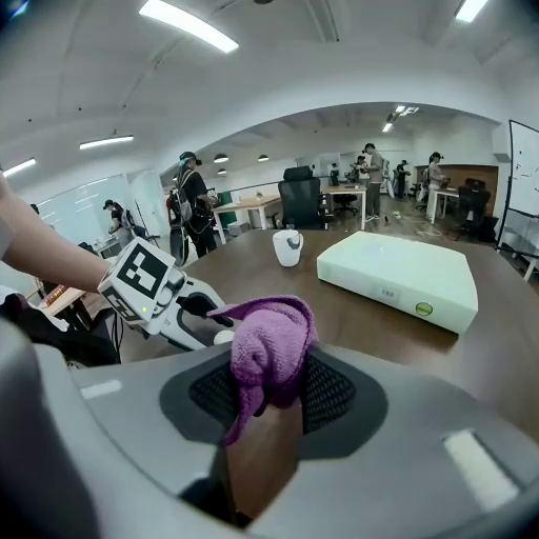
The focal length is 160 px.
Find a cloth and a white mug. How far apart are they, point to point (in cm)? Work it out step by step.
Cloth: pixel (271, 346), depth ~ 8.0 cm
White mug: pixel (286, 247), depth ~ 43.8 cm
Difference in the image plane ~ 9.2 cm
Depth difference = 43.8 - 8.0 = 35.8 cm
Straight-line distance = sqrt(difference in the image plane**2 + depth difference**2) = sqrt(9.2**2 + 35.8**2) = 37.0 cm
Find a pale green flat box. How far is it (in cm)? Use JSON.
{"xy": [399, 277], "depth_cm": 24.7}
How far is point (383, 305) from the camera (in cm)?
27.5
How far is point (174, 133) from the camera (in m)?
3.045
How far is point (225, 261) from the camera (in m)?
0.586
